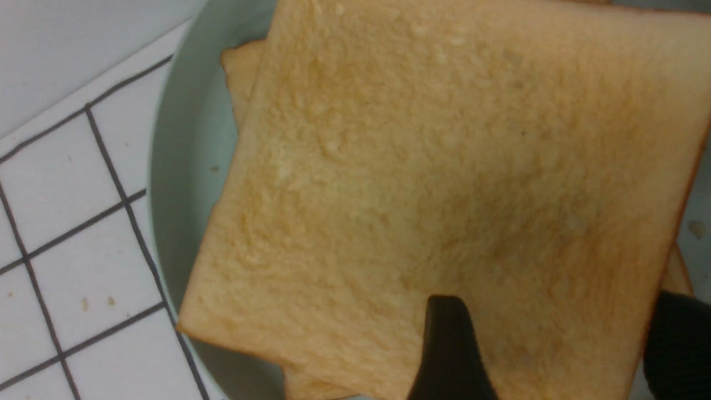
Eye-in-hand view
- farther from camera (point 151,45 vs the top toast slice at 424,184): point 151,45
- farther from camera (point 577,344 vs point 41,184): point 41,184
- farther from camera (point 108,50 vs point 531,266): point 108,50
